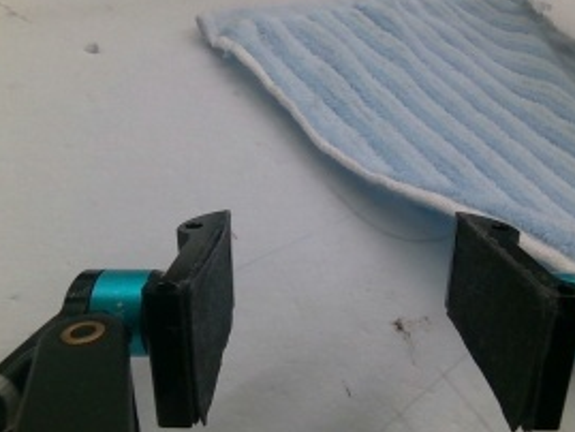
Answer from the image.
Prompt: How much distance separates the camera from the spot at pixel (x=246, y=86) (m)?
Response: 0.195

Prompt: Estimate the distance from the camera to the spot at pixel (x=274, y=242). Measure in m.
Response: 0.145

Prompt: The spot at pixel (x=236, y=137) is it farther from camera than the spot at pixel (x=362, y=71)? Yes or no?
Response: no

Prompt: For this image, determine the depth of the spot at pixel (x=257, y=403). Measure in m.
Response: 0.112

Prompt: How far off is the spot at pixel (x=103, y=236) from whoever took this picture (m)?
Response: 0.132

